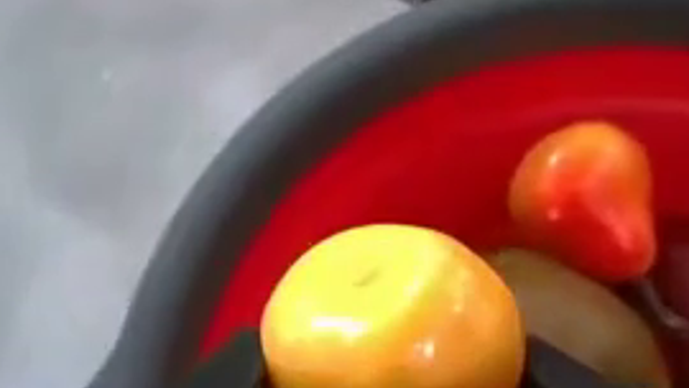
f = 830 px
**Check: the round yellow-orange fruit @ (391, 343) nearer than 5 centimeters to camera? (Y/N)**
N

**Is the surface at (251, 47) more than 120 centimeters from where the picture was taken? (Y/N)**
Y

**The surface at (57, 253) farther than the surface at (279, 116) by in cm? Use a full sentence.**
The surface at (57, 253) is more remote from the camera than the surface at (279, 116) by 121.5 centimeters.

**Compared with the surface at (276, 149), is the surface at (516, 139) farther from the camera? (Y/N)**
Y

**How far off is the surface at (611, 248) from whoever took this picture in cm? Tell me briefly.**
The surface at (611, 248) sits 16.7 centimeters from the camera.

